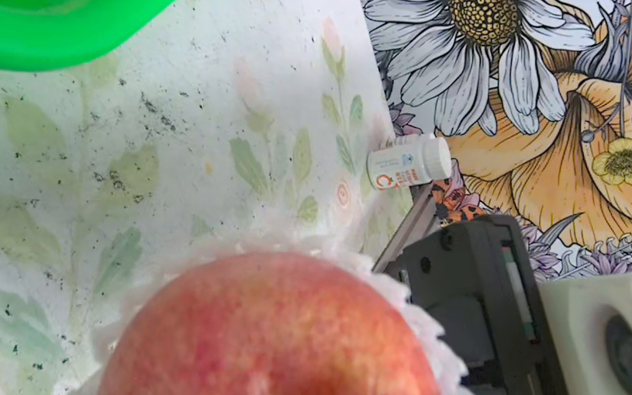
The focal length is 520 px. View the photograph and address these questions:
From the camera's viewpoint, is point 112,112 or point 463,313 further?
point 112,112

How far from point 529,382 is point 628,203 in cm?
60.7

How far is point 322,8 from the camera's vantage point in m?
0.536

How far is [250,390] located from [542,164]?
2.318ft

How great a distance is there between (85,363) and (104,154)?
0.098 metres

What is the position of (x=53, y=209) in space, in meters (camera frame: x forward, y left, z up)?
(0.240, 0.125, -0.004)

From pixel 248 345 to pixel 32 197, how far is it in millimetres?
191

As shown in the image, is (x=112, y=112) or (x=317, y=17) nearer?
(x=112, y=112)

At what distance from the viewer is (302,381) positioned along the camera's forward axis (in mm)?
83

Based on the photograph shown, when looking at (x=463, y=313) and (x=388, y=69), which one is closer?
(x=463, y=313)

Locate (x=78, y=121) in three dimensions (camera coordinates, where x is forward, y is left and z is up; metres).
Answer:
(0.258, 0.123, 0.037)

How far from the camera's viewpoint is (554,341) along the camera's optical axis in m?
0.179

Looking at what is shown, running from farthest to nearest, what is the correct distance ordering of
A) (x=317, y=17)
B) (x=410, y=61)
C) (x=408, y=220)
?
1. (x=410, y=61)
2. (x=408, y=220)
3. (x=317, y=17)

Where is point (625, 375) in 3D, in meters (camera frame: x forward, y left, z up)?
(0.124, -0.068, -0.036)

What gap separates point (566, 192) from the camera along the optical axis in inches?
28.18

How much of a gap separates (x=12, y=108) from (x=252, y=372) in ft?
0.669

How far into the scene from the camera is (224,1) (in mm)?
384

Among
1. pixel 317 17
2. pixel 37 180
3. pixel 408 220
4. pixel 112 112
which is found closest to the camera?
pixel 37 180

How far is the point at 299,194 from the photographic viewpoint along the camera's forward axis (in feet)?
1.462

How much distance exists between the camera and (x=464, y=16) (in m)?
0.685

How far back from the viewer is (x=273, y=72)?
43.3 cm

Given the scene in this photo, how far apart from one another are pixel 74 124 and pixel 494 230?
201mm

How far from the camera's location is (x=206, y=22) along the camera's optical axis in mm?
362
